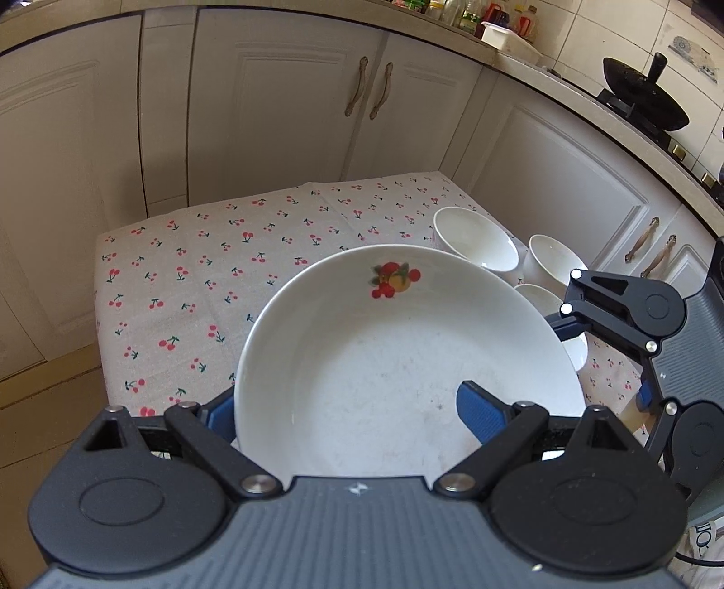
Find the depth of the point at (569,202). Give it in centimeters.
70.7 centimeters
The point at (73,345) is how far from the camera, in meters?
0.585 meters
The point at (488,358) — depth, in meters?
0.188 meters
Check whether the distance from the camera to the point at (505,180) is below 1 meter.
yes
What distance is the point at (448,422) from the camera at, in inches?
6.3 inches
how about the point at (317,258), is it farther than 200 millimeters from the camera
yes
